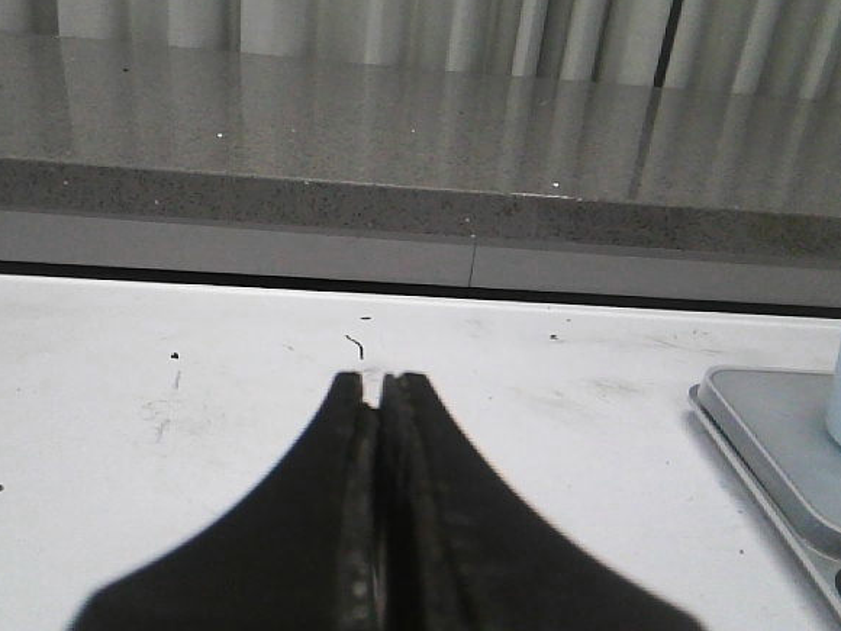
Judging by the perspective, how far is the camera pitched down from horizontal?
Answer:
27 deg
